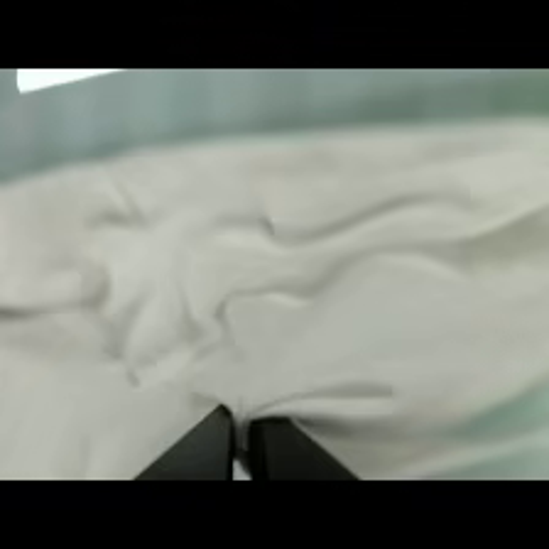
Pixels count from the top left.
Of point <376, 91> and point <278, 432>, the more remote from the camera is point <376, 91>.
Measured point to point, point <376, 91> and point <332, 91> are 3.0 cm apart.
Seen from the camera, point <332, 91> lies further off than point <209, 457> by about 23.5 cm.
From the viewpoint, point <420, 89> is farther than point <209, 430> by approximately 19.4 cm.
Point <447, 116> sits 35.1 cm from the camera.
